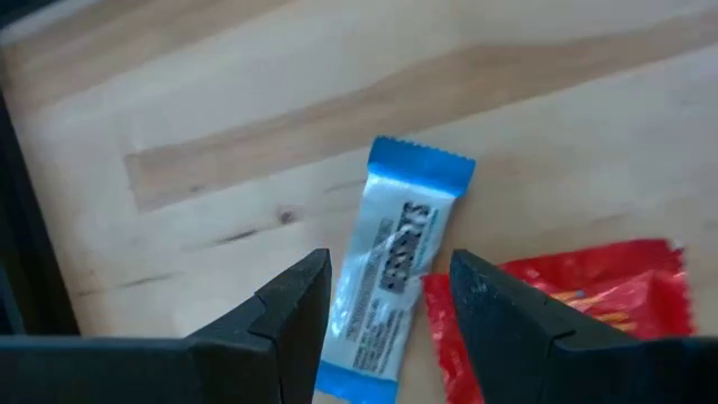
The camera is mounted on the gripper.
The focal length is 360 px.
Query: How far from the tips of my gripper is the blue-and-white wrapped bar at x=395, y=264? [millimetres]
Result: 14 mm
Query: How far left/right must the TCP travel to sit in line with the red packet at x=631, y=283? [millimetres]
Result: Right 77 mm
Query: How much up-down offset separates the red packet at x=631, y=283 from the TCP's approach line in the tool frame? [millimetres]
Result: Down 8 mm
